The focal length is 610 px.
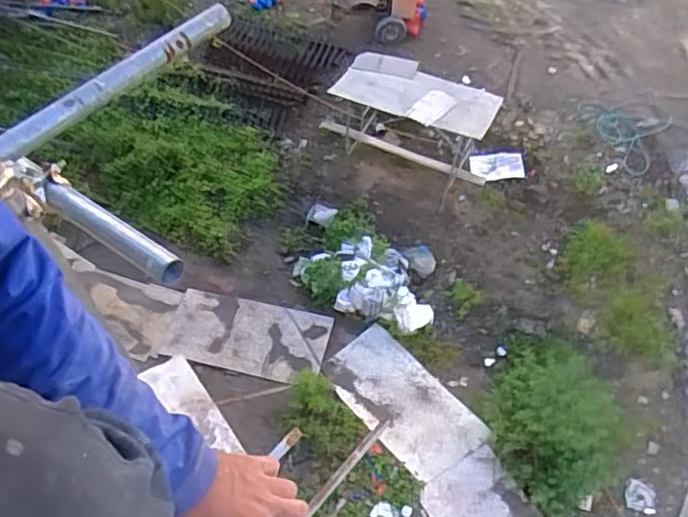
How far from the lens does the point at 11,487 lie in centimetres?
19.7

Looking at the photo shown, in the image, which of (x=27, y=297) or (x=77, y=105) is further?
(x=77, y=105)

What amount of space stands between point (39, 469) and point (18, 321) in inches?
9.41

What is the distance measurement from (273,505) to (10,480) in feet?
1.232

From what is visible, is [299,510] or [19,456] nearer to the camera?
[19,456]

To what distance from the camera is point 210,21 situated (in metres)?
1.213

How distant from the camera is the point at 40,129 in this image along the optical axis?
102.2 cm

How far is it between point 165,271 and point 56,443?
73.7 cm

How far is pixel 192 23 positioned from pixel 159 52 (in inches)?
3.92

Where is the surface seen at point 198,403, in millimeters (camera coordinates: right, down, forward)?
(-147, 147, 620)

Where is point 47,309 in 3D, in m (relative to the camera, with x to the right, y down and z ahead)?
(-0.207, 0.036, 0.427)

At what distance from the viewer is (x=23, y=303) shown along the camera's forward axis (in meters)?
0.414

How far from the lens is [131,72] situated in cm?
111.4

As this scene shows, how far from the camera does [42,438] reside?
8.53 inches

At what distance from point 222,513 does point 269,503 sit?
0.049 metres

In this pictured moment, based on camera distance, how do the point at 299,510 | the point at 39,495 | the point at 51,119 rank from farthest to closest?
the point at 51,119, the point at 299,510, the point at 39,495

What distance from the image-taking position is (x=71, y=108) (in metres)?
1.045

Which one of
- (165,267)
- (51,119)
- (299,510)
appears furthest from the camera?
(51,119)

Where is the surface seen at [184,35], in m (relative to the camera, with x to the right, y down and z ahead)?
(-0.308, -0.430, 1.178)

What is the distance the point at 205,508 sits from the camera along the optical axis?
50.2cm

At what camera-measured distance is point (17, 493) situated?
0.198m

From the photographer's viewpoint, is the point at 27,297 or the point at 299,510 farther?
the point at 299,510

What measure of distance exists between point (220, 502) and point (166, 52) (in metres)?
0.912
